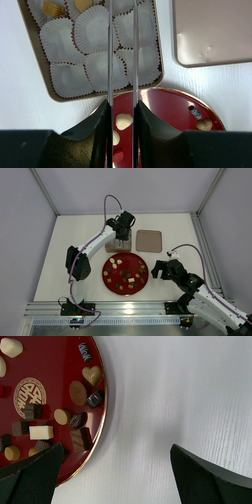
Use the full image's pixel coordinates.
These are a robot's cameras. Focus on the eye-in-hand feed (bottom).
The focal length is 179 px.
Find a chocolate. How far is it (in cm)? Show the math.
Location: (41, 432)
Edges: (29, 433), (53, 432)
Span in pixels = √((53 − 29)² + (433 − 432)²) = 24 px
Physical span ≈ 3.8 cm
Distance from the camera = focal length × physical span ÷ span in pixels = 179 × 3.8 ÷ 24 = 28.3 cm
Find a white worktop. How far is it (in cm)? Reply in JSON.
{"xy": [177, 385], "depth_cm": 22.5}
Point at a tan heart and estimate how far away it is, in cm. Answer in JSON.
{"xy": [93, 375], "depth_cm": 24.7}
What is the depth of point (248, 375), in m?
0.201
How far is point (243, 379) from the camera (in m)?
0.203
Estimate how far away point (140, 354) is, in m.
0.238
